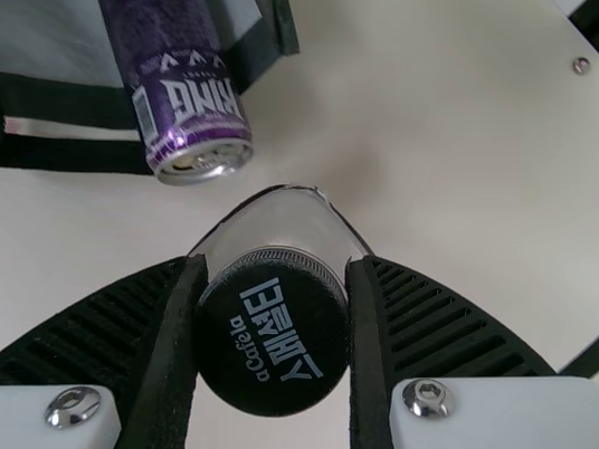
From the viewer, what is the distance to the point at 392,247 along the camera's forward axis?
31.7cm

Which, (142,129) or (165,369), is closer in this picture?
(165,369)

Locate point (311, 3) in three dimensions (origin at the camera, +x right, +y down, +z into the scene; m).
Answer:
(0.009, -0.168, 0.338)

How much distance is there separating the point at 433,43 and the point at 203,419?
12.73 inches

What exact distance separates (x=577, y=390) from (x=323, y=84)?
29.8 cm

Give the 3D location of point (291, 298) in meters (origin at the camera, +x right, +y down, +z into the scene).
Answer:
(-0.002, 0.017, 0.099)

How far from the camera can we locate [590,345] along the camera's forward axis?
311mm

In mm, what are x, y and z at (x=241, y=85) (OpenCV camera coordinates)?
(-32, -78, 248)

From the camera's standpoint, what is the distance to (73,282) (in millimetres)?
309

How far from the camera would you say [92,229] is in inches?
12.37

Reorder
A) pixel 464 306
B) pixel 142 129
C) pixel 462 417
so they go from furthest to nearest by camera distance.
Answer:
pixel 142 129 → pixel 464 306 → pixel 462 417

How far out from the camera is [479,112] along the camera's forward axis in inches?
13.00

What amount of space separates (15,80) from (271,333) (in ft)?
0.701

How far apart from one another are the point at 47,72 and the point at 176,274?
19.3cm

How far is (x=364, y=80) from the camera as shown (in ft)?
1.088

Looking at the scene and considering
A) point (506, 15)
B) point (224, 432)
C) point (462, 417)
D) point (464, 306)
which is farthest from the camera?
point (506, 15)

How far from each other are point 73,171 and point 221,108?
0.138 meters

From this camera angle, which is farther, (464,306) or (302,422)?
(302,422)

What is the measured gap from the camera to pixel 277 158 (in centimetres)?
32.3

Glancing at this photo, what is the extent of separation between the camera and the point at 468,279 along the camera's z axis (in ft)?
1.033

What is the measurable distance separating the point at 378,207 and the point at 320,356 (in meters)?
0.228

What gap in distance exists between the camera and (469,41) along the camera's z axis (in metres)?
0.337

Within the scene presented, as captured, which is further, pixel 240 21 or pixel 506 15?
pixel 506 15
